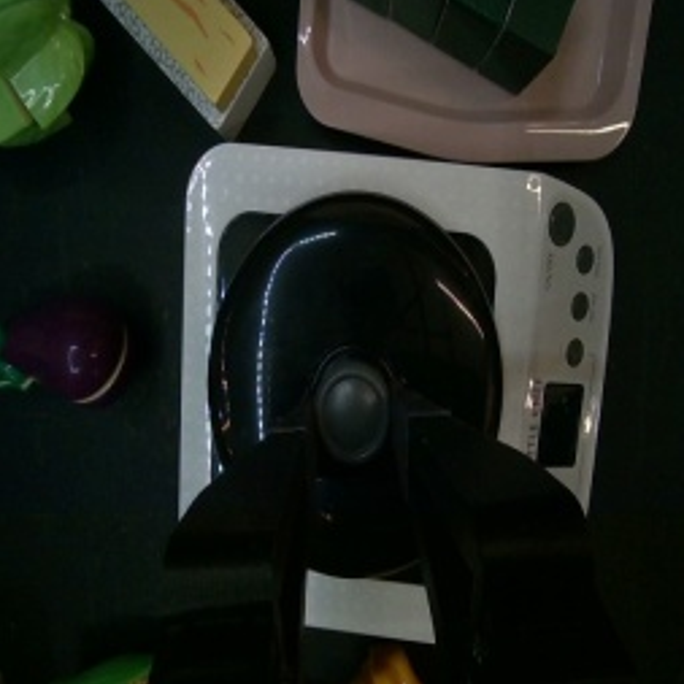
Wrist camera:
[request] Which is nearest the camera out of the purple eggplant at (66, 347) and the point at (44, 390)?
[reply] The purple eggplant at (66, 347).
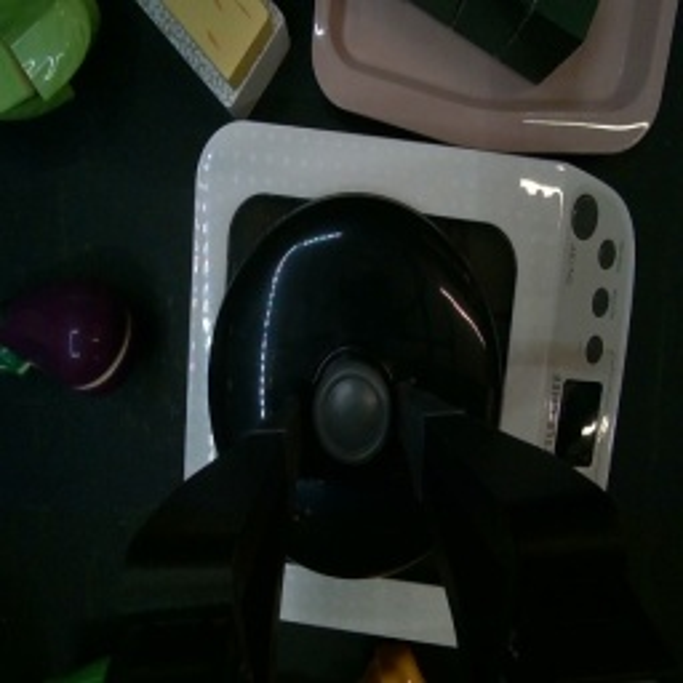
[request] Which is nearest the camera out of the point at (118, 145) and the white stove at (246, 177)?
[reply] The white stove at (246, 177).
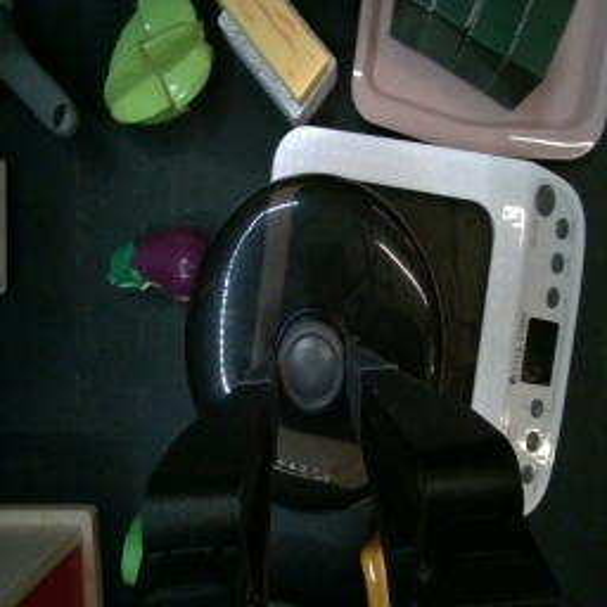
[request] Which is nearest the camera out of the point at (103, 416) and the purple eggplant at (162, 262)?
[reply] The purple eggplant at (162, 262).
